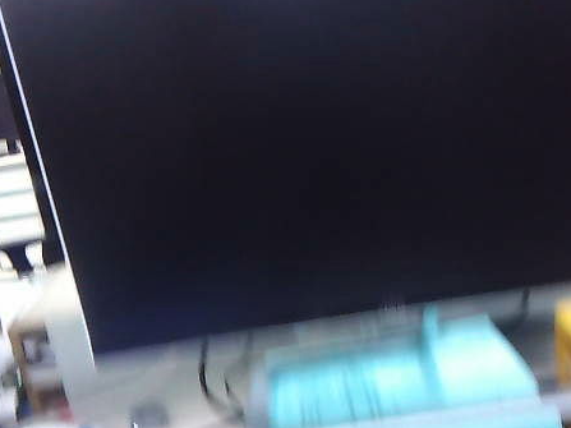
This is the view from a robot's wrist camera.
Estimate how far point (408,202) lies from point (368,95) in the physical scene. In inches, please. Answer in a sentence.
The segment joining point (368,95) and point (408,202) has a length of 4 inches.
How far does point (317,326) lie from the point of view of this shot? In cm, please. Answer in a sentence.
The range from the camera to point (317,326) is 51 centimeters.
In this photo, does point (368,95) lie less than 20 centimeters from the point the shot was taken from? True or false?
false
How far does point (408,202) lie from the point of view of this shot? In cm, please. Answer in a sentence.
From the lens, point (408,202) is about 48 centimeters away.
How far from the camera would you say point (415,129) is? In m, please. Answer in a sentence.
In this image, the depth of point (415,129) is roughly 0.47 meters.
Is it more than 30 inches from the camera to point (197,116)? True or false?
false
